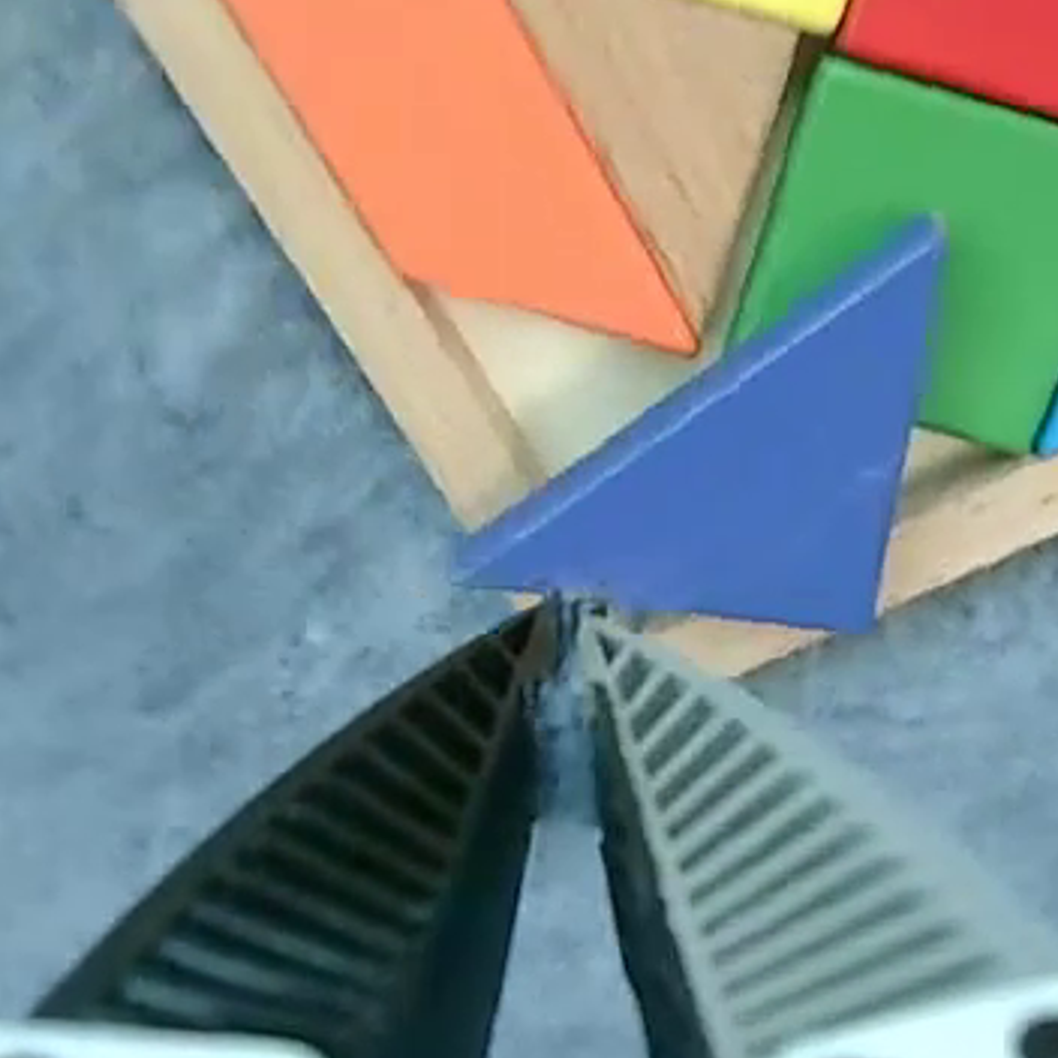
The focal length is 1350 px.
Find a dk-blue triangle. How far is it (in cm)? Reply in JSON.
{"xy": [746, 500], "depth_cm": 14.4}
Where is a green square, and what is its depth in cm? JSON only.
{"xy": [1026, 193], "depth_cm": 14.0}
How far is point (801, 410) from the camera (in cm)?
13.9
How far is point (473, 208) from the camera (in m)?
0.145
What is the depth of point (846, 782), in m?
0.100
